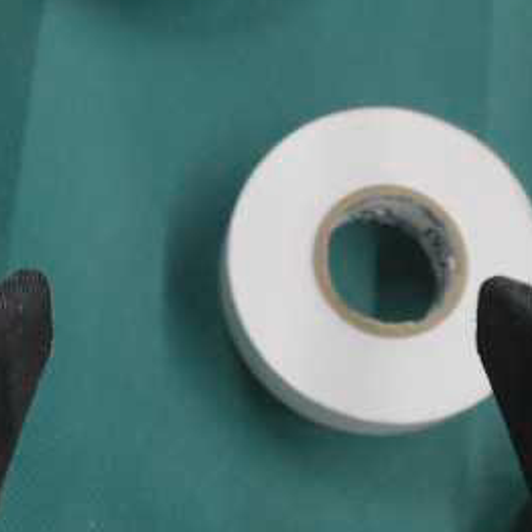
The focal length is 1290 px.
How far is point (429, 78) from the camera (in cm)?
33.1
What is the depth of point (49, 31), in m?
0.32
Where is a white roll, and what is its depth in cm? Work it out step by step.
Position in the image: (396, 167)
Opposite edges: (302, 413), (451, 126)
Apparent size = √((451 - 302)² + (413 - 126)²) = 323 px
Actual size ≈ 7.7 cm
Depth = focal length · actual size / apparent size = 1290 · 7.7 / 323 = 30.8 cm
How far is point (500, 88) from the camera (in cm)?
33.3
